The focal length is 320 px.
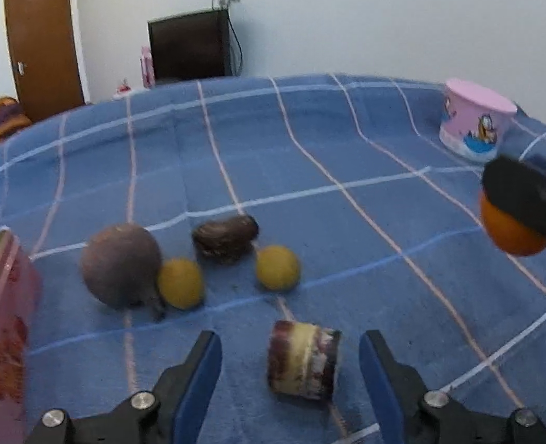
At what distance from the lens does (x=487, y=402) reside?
0.369ft

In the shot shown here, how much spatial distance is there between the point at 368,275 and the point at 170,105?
28.7 centimetres

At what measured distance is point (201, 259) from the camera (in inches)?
7.94

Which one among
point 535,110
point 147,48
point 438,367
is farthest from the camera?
point 147,48

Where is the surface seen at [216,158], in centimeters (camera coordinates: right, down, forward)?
(-5.8, -6.5, 32.0)

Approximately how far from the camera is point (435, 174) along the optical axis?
291 millimetres

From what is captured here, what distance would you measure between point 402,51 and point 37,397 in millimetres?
1257

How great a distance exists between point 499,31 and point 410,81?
0.693 metres

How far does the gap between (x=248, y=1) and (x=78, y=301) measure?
5.326 ft

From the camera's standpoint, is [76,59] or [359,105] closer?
[359,105]

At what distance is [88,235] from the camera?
0.744 ft

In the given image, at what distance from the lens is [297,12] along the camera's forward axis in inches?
46.42

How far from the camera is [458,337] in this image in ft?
0.478

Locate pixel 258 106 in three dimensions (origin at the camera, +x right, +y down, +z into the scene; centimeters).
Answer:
(-1.8, -13.6, 35.7)

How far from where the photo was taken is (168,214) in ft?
0.799

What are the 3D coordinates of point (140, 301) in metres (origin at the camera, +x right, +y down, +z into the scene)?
(-0.077, 0.044, 0.168)

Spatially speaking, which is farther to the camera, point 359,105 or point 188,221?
point 359,105

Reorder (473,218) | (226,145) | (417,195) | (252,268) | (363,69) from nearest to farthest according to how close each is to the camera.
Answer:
(252,268) < (473,218) < (417,195) < (226,145) < (363,69)

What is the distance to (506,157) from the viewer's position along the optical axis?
8.0 cm

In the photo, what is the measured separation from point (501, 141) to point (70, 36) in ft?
14.627

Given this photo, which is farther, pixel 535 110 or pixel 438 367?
pixel 535 110

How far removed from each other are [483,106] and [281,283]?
32.1 cm

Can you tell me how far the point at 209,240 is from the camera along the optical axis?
18.6 centimetres
